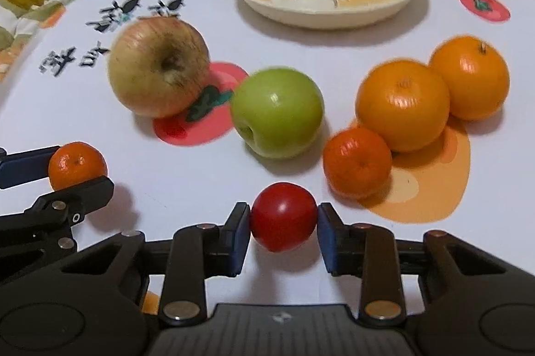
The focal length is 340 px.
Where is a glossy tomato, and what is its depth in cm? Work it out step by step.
Position in the image: (284, 217)
Edge pixels: (255, 239), (310, 194)
Size in pixels = √((310 - 255)² + (239 - 194)²) = 71 px
Actual size ≈ 3.0 cm
Depth = focal length × actual size / size in pixels = 340 × 3.0 / 71 = 14.4 cm
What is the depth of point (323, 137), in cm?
22.3
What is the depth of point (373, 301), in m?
0.061
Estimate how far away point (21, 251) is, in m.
0.093
